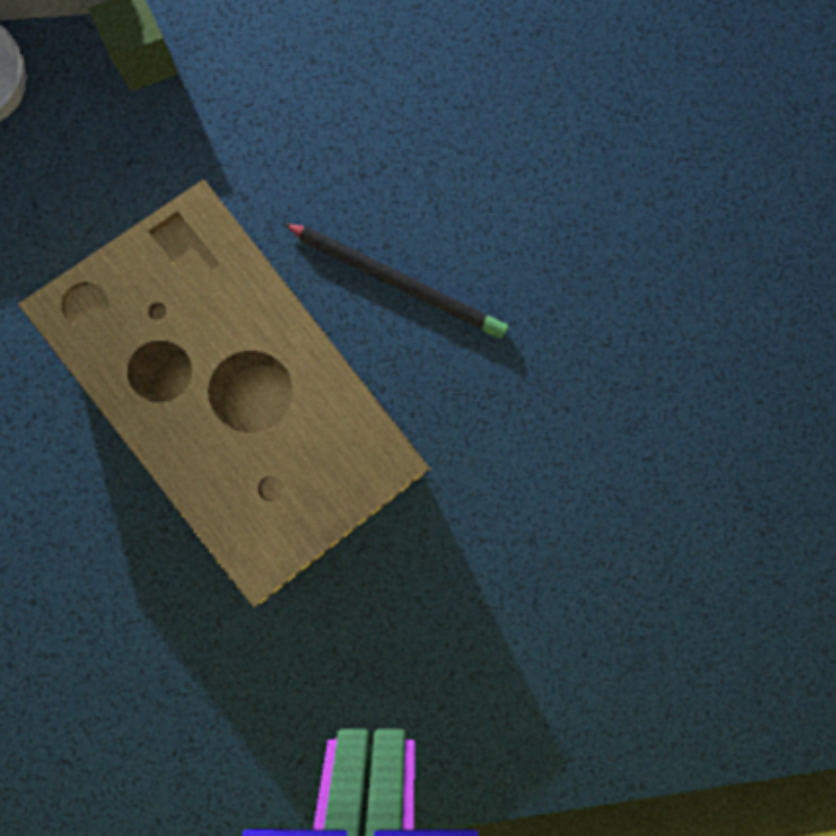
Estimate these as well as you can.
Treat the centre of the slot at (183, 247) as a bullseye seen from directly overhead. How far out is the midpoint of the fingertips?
19.1cm
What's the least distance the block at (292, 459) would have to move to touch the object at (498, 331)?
2.3cm
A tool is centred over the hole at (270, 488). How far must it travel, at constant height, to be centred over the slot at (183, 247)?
11.9cm
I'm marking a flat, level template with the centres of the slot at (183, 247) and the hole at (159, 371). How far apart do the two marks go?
5.9cm
